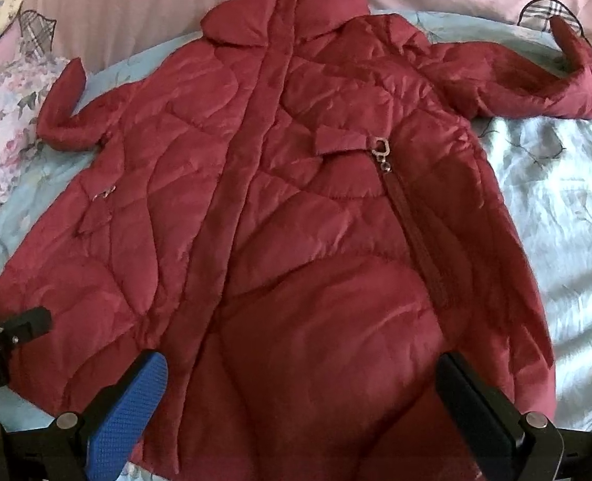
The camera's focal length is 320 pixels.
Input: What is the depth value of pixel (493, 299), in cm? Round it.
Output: 16 cm.
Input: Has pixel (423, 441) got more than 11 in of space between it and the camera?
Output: No.
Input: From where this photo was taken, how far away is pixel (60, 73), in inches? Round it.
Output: 22 in.
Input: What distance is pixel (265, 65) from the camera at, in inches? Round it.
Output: 16 in.
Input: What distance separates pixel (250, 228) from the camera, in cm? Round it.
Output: 26 cm.
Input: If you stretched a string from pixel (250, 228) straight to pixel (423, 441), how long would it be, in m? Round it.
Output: 0.20 m.
